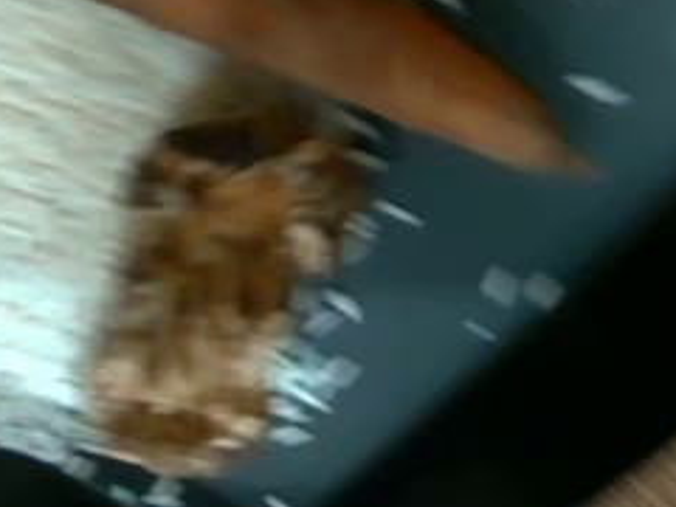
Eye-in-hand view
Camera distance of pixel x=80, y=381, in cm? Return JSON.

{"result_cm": 18.3}

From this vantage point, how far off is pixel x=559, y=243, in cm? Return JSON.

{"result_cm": 16.0}

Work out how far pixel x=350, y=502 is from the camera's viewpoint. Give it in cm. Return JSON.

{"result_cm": 19.4}

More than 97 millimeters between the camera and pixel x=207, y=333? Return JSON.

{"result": true}

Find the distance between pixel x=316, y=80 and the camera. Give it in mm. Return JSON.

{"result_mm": 130}

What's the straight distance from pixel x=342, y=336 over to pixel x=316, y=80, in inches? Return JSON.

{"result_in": 2.3}

